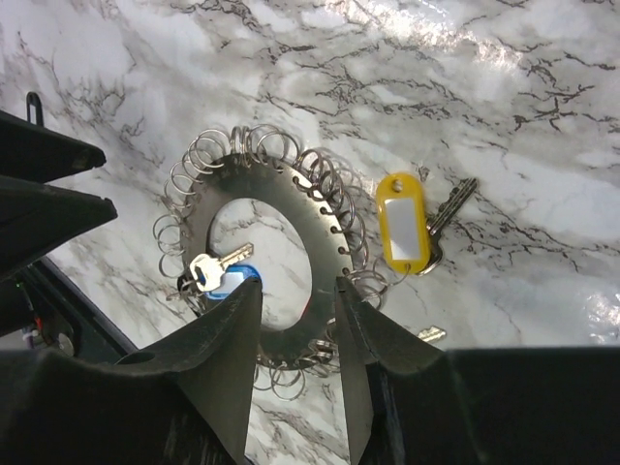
Tell me the distance from the viewpoint to the spot at pixel x=302, y=24. Measure in inches. Round it.
7 inches

Depth check: is the spot at pixel x=264, y=82 in front of the spot at pixel x=232, y=306 from the camera's point of view?
no

Work out how far the spot at pixel x=486, y=179 is from the camera's viewpoint. Measure in inches. Round it.
6 inches

Quick sanity check: the spot at pixel x=344, y=256 more than 10 inches out from the camera?
no

Estimate depth: the spot at pixel x=435, y=201. Measure in inches. Round it.
7 inches

